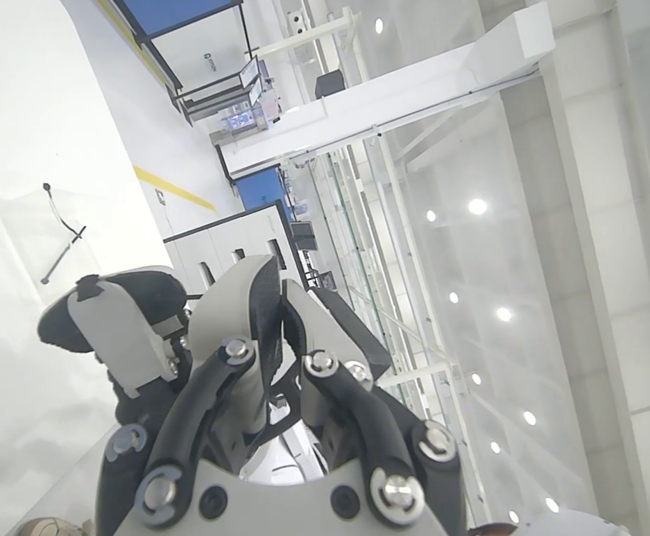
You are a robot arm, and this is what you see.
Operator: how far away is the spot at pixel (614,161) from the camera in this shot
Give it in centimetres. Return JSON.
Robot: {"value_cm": 279.7}
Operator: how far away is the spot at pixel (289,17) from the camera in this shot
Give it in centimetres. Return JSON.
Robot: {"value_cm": 453.6}
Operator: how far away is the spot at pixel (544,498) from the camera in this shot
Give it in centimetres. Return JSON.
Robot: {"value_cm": 409.6}
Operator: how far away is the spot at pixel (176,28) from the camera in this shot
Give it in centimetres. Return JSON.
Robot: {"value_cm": 237.8}
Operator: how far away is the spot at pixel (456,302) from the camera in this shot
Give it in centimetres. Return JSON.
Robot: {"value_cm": 461.9}
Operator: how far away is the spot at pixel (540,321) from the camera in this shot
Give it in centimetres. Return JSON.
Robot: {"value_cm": 358.4}
